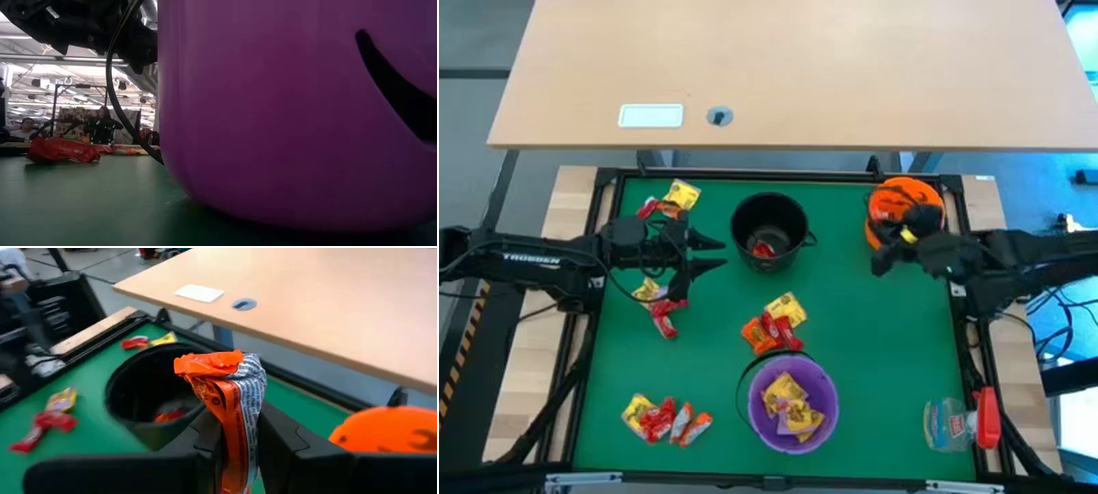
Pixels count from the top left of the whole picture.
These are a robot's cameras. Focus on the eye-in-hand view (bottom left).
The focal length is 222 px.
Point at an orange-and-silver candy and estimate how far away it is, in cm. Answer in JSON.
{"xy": [231, 395], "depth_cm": 8.0}
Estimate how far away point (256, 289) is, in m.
0.741
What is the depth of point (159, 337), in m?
0.663
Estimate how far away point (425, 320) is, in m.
0.512
